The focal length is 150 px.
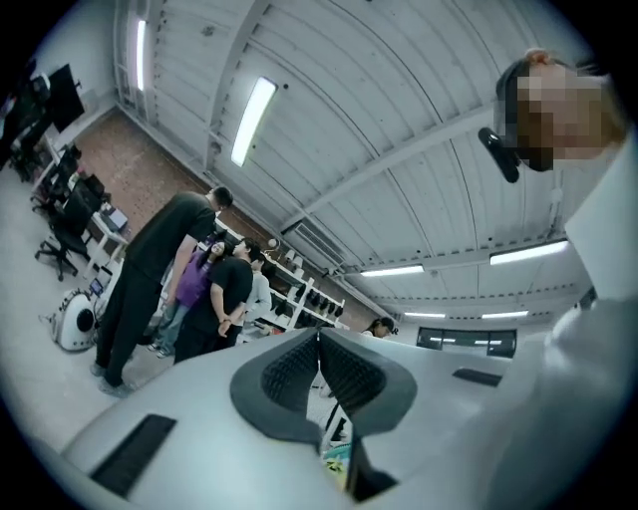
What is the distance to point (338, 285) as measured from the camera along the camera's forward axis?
4086 mm

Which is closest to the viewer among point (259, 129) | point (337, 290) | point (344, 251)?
point (259, 129)

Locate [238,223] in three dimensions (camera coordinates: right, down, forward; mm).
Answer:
(-1594, -642, 2815)

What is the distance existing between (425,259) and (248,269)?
2803mm

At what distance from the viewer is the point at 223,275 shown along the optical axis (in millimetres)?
1019

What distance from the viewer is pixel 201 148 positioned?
7.058 ft

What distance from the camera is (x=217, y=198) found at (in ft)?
3.401

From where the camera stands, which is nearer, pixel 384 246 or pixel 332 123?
pixel 332 123

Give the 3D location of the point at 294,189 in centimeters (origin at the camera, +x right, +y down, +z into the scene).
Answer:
(-38.3, -109.0, 236.8)

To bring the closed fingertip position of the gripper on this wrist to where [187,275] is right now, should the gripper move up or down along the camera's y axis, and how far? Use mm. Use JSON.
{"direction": "down", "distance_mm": 181}

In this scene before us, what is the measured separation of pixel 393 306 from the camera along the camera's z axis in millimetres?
4335

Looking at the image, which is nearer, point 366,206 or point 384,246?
point 366,206

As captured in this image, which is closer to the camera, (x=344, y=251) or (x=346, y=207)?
(x=346, y=207)

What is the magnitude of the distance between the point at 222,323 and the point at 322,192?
2091 millimetres

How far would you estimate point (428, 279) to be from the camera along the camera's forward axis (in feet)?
9.520

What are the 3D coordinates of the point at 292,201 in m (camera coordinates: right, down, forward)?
(-0.402, -0.861, 2.321)

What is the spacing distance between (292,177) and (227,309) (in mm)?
2005

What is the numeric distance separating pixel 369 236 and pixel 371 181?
1085 mm

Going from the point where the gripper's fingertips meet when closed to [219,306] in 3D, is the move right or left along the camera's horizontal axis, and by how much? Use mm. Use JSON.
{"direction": "left", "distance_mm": 726}

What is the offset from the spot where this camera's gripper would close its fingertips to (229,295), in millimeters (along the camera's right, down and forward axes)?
(-718, 271, 989)

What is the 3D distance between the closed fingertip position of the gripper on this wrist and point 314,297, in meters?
2.820

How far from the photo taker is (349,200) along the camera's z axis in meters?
2.150

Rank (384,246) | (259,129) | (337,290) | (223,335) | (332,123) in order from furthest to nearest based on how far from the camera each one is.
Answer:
1. (337,290)
2. (384,246)
3. (259,129)
4. (332,123)
5. (223,335)

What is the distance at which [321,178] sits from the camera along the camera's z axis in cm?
201.2

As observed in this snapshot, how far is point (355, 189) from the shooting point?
76.83 inches

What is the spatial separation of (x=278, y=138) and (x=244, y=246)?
5.000ft

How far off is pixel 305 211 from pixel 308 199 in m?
0.232
